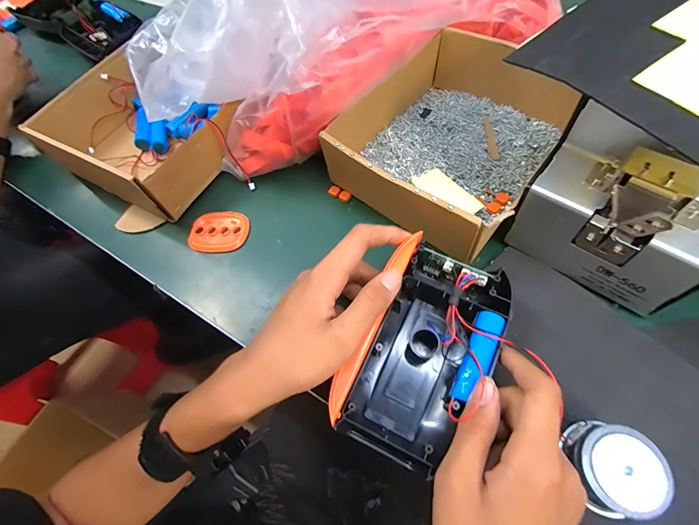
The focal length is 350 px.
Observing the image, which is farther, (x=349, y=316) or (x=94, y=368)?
(x=94, y=368)

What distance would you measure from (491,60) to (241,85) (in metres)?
0.272

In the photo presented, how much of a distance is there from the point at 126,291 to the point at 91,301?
2.14 inches

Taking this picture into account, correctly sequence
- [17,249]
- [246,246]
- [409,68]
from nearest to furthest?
[409,68] → [246,246] → [17,249]

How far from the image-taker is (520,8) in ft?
1.180

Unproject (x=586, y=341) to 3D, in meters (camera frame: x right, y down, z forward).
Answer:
(0.191, 0.064, 0.283)

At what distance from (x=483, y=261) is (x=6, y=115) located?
2.081 ft

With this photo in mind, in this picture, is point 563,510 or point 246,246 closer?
point 563,510

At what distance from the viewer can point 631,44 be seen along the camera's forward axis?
0.222m

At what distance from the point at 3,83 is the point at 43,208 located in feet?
0.581

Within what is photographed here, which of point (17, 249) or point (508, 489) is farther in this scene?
point (17, 249)

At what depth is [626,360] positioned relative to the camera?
273 mm

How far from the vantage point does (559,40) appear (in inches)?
9.36

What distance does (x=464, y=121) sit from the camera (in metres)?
0.404

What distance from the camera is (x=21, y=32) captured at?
26.14 inches

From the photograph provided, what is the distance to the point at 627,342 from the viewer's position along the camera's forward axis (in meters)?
0.278

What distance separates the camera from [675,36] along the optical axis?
0.221 metres

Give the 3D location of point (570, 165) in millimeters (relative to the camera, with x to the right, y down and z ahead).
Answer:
(176, -77, 280)

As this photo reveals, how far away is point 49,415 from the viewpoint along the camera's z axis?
2.502 ft

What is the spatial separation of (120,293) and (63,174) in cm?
22.7

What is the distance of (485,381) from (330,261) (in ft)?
0.420

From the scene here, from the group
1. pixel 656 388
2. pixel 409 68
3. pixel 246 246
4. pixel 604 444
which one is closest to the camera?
pixel 604 444

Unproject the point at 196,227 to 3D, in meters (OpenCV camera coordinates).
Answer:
(-0.163, -0.037, 0.377)
